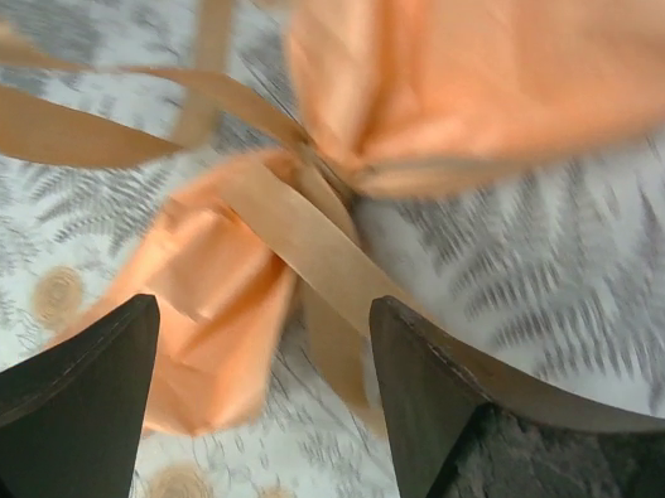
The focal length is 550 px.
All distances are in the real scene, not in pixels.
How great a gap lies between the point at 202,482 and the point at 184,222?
0.443 ft

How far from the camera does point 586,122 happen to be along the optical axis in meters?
0.20

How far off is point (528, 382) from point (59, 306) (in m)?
0.31

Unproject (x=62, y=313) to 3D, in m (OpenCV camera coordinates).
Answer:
(-0.168, 0.040, 0.321)

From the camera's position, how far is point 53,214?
0.34 m

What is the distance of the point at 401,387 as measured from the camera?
0.389 ft

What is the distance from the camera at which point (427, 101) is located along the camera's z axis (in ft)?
0.86

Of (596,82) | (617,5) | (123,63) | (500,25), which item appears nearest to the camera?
(617,5)

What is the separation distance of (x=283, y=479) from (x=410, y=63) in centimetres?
20.8

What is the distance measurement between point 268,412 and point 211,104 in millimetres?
186

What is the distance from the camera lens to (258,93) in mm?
326

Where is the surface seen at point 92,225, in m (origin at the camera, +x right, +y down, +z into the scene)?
(-0.153, -0.015, 0.332)

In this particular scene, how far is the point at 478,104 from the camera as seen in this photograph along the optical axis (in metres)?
0.24

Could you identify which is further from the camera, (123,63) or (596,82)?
(123,63)

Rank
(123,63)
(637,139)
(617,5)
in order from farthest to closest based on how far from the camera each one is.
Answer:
(123,63), (637,139), (617,5)

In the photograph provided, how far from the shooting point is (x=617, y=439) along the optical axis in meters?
0.05

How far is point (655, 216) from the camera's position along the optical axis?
0.859 ft

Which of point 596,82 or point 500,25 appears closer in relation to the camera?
point 596,82

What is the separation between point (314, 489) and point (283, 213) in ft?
0.44

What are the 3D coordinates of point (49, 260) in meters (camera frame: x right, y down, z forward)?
(-0.183, 0.007, 0.333)

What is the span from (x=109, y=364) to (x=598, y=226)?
23.6cm

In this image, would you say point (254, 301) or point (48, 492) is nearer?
point (48, 492)

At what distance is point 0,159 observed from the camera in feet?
1.20
